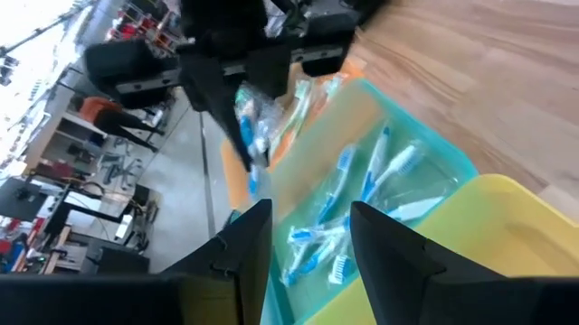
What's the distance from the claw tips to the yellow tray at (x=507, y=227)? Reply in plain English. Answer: roughly 7.5 in
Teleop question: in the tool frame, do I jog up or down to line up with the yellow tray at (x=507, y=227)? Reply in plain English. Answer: For pointing at the yellow tray at (x=507, y=227), the required vertical shift in gripper coordinates is down.
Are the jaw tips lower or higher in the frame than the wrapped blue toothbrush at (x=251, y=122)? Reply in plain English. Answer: In the frame, the jaw tips appear lower than the wrapped blue toothbrush at (x=251, y=122).
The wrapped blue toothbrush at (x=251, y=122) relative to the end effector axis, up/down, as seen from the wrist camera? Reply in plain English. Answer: 0.6 in up in the tool frame.
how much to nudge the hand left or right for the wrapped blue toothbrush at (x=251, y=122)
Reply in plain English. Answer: For the wrapped blue toothbrush at (x=251, y=122): 1.5 in to the left.
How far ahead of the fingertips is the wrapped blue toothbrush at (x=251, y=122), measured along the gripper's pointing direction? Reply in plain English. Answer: Close to 3.9 in.
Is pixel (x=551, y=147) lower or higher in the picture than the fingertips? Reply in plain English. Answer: In the picture, pixel (x=551, y=147) appears higher than the fingertips.
